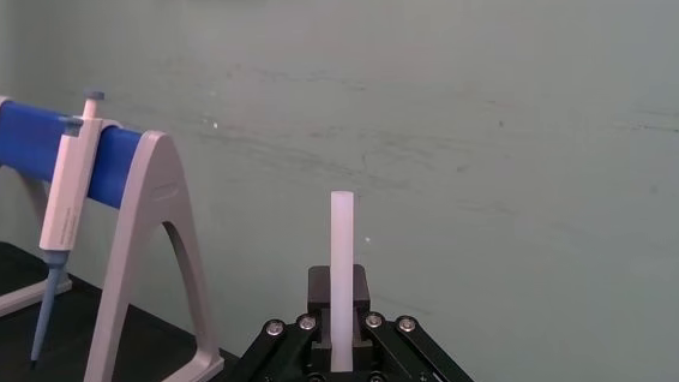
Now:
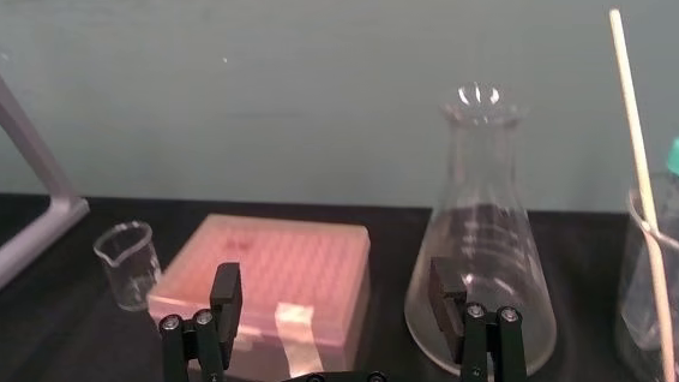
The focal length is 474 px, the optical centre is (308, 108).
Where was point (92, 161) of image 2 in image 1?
[223, 286]
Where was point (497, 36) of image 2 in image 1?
[662, 309]
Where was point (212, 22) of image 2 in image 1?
[365, 203]
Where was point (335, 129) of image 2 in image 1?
[459, 340]
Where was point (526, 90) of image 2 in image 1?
out of view
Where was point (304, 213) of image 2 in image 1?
out of view
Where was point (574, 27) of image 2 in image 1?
out of view
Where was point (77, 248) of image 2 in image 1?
out of view
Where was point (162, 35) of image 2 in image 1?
[318, 200]
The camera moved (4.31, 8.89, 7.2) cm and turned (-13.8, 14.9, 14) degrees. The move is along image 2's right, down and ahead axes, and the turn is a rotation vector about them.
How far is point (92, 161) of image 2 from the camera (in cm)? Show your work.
Same point in image 1: (223, 286)
Lens distortion: small
Corrected for the turn = (223, 286) rotated by (13.8, -14.9, -14) degrees = (131, 203)
Parallax in y = 203 - 161 = 42 px
Pixels from centre = 203 - 108 = 95 px
Depth = (focal length * move down - pixels from centre * move ahead) / parallax = (474 * 8.89 - 95 * 7.2) / 42 = (4213.86 - 684) / 42 = 3529.86 / 42 = 84.0 cm
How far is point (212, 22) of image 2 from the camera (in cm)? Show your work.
Same point in image 1: (365, 203)
Lens distortion: small
Corrected for the turn = (365, 203) rotated by (13.8, -14.9, -14) degrees = (249, 87)
Parallax in y = 87 - 22 = 65 px
Pixels from centre = 87 - 108 = -21 px
Depth = (focal length * move down - pixels from centre * move ahead) / parallax = (474 * 8.89 - (-21) * 7.2) / 65 = (4213.86 - (-151.2)) / 65 = 4365.06 / 65 = 67.2 cm
